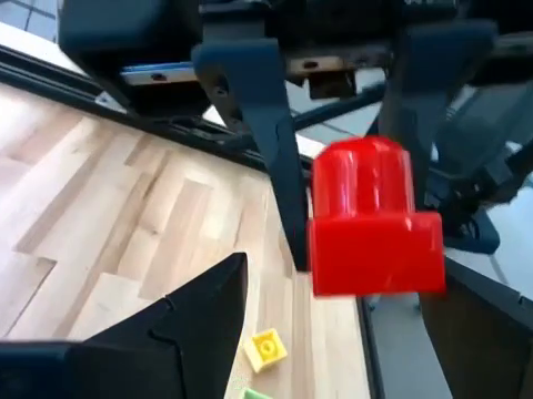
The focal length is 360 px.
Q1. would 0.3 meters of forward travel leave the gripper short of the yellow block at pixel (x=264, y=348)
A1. No

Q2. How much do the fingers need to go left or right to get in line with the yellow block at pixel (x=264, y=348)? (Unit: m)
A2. 0.046 meters left

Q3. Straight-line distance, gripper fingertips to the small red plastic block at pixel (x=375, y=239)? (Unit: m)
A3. 0.030 meters

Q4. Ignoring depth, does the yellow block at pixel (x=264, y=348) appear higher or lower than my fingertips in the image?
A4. Lower

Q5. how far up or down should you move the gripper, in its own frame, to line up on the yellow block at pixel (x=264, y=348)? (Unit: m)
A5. 0.216 meters down

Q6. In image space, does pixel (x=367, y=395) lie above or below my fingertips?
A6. Below

